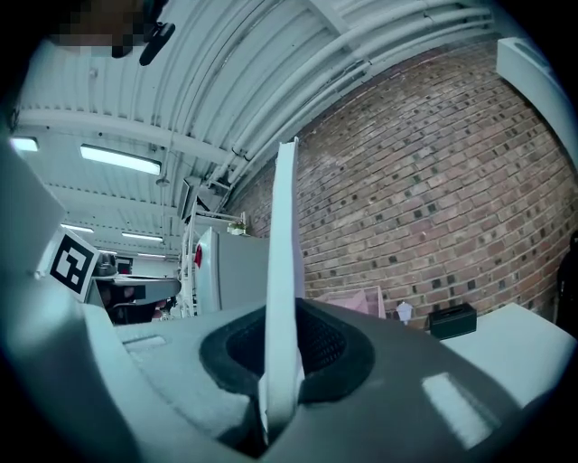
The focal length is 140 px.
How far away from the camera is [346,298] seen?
2.430 ft

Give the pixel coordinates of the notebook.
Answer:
(284,263)

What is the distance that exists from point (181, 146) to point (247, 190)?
103.4 cm

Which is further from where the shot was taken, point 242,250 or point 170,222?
point 170,222

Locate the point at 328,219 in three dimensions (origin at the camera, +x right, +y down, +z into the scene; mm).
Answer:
(271, -81, 909)

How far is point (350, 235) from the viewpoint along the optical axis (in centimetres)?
78.6

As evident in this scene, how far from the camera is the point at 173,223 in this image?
3084 mm

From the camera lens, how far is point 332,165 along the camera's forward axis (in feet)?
3.050

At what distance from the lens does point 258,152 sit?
1377 mm

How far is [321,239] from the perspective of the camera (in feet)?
3.039

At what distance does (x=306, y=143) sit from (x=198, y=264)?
1.374m

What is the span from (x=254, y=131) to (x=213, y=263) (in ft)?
4.291

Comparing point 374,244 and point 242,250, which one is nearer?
point 374,244

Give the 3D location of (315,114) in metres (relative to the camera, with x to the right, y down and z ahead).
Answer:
(0.270, -1.152, 1.103)

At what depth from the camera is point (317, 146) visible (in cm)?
105.6

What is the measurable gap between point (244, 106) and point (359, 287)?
1981 mm

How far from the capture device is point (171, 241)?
11.490 feet

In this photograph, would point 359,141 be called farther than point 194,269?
No
